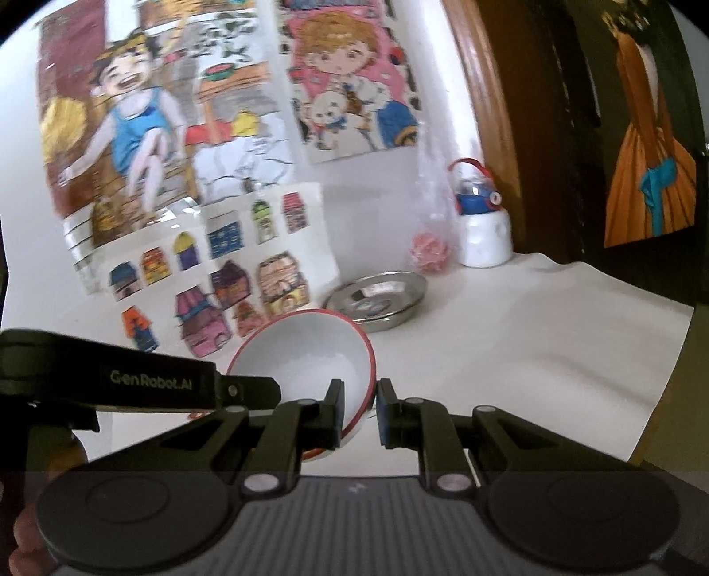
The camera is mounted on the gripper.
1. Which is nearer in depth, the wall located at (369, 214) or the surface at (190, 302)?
the surface at (190, 302)
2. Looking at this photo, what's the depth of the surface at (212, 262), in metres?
about 0.456 m
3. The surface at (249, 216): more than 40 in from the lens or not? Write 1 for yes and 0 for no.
0
